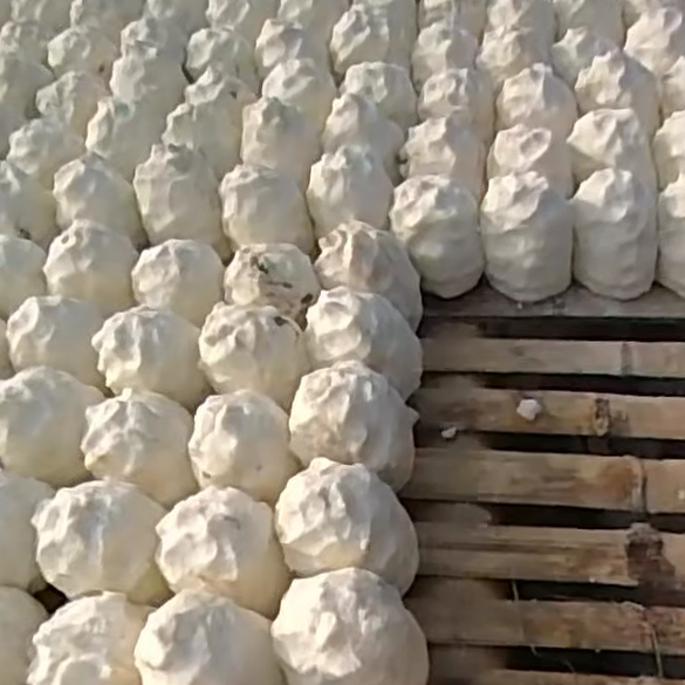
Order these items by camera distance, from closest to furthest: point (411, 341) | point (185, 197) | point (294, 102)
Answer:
1. point (411, 341)
2. point (185, 197)
3. point (294, 102)

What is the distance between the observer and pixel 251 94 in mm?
888

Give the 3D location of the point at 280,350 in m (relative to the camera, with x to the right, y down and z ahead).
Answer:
(-0.048, 0.006, 0.654)

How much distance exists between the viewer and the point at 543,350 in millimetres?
749

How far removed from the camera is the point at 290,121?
79.8 centimetres

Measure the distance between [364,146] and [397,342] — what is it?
23.5 cm

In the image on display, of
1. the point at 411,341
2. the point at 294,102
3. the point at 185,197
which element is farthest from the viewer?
the point at 294,102

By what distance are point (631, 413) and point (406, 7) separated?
54.9 cm

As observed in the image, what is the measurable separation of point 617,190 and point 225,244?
1.198 ft

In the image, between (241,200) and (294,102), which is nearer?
(241,200)

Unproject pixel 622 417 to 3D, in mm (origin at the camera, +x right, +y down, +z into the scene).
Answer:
(239, 63, 697)

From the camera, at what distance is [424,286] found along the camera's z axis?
30.42 inches

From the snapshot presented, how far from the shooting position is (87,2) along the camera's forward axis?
97.4 cm

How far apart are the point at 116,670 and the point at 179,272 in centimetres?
33.3

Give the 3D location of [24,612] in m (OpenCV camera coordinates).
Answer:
(-0.215, 0.183, 0.566)

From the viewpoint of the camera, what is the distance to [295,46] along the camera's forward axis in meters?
0.91

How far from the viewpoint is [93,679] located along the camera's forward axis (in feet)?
1.67

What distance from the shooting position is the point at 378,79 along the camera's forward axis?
84.5 cm

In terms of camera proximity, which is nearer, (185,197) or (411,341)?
(411,341)

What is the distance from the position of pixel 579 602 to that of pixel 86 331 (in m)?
0.45

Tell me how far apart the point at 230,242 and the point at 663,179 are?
1.394ft

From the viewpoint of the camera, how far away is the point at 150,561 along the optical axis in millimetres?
571
